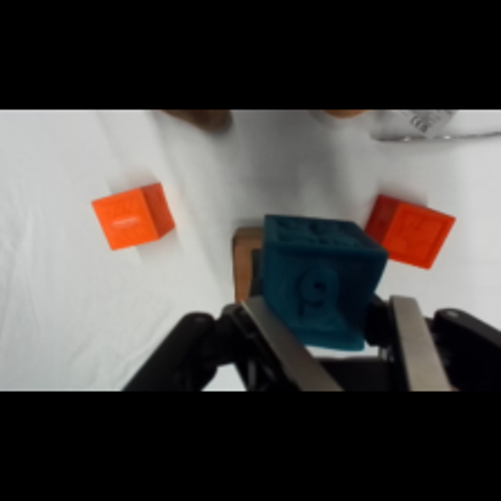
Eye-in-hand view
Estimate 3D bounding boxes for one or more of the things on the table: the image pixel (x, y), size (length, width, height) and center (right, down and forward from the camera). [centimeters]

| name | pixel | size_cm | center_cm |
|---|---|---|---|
| orange cube block | [414, 235] | [6.3, 5.6, 4.6] | [15.8, -2.1, 28.3] |
| orange cube block | [142, 215] | [5.7, 5.3, 5.1] | [-12.0, -3.8, 29.4] |

